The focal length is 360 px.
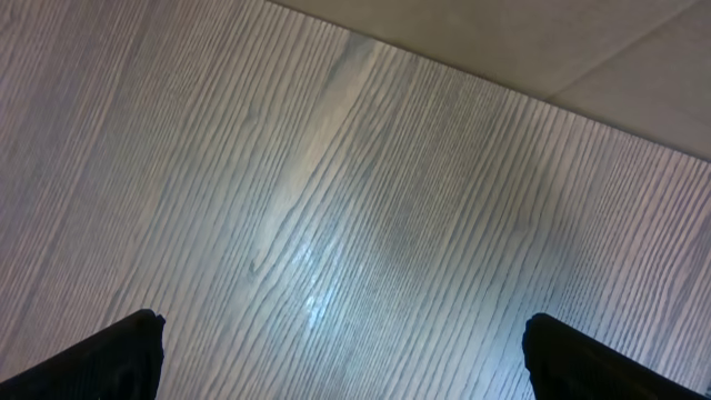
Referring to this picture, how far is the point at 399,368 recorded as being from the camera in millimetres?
339

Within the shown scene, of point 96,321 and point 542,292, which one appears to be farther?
point 96,321

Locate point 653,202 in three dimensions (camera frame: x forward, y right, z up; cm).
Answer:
(33.0, 27.9, -0.4)

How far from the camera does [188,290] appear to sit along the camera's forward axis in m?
0.356

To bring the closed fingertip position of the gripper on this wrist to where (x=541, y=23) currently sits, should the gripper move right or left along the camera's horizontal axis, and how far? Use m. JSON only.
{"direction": "right", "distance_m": 0.134}

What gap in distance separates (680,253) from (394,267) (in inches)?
10.23

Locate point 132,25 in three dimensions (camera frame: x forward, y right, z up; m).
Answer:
(0.374, -0.230, 0.182)

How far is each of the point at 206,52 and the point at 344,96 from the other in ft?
0.496

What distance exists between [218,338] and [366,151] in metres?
0.233

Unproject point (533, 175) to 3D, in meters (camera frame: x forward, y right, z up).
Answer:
(0.339, 0.171, 0.022)

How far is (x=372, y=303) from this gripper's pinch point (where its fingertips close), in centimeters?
25.8

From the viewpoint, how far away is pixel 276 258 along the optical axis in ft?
1.155

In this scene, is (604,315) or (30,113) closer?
(604,315)

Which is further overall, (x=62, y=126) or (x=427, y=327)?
(x=62, y=126)

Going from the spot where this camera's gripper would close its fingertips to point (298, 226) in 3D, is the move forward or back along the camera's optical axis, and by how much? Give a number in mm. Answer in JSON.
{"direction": "forward", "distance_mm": 257}

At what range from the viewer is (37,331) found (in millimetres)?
364

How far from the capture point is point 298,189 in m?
0.354

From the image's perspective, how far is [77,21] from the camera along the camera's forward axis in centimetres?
37.9

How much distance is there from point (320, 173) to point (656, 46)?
270 mm

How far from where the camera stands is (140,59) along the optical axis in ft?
1.219

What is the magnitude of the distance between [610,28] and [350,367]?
339 millimetres

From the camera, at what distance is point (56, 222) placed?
1.209 feet

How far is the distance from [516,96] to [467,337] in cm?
23.3

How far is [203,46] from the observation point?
1.206 ft

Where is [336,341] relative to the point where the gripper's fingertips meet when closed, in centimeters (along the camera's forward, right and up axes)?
(24.9, -1.5, -10.2)
